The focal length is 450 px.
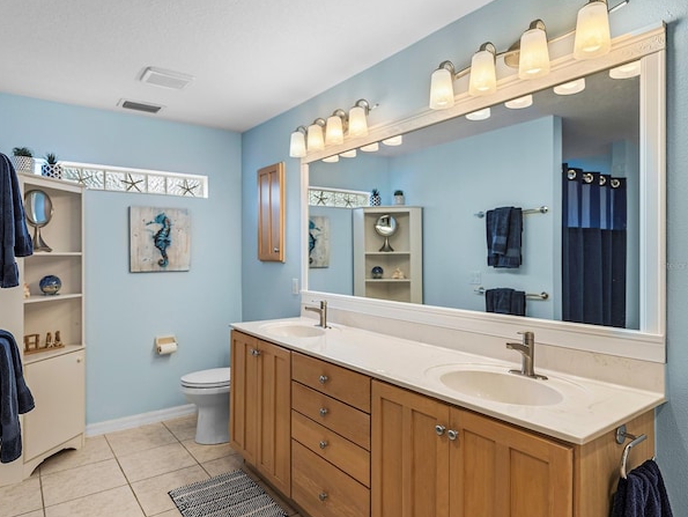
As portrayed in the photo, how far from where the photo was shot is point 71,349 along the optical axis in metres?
2.95

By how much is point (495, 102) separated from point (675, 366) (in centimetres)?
120

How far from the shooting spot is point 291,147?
3.02 m

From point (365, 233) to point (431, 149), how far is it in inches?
25.1

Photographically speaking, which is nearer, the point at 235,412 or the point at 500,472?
the point at 500,472

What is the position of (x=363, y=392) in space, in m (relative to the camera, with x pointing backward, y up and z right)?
(-1.78, -0.53, 0.08)

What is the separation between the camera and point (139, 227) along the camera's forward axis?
11.5 ft

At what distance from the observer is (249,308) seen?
392 cm

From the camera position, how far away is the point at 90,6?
2.01 metres

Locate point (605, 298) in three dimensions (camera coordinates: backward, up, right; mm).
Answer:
(-1605, -144, 926)

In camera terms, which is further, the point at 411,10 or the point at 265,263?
the point at 265,263

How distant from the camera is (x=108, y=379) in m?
3.39

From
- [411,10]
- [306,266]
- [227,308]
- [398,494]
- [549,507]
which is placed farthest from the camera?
[227,308]

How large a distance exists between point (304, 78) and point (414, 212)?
116 centimetres

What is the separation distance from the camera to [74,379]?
9.68ft

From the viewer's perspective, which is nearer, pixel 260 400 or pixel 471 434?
pixel 471 434

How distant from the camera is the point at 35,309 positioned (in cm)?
300

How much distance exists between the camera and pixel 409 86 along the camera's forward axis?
7.77 ft

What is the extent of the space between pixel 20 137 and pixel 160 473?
243 centimetres

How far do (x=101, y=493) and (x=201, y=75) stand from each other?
2.52 meters

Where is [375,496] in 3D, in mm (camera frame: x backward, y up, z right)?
(-1705, -912, 119)

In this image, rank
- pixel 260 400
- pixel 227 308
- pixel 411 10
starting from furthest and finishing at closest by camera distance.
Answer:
pixel 227 308 → pixel 260 400 → pixel 411 10

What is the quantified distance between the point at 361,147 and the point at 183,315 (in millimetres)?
2126
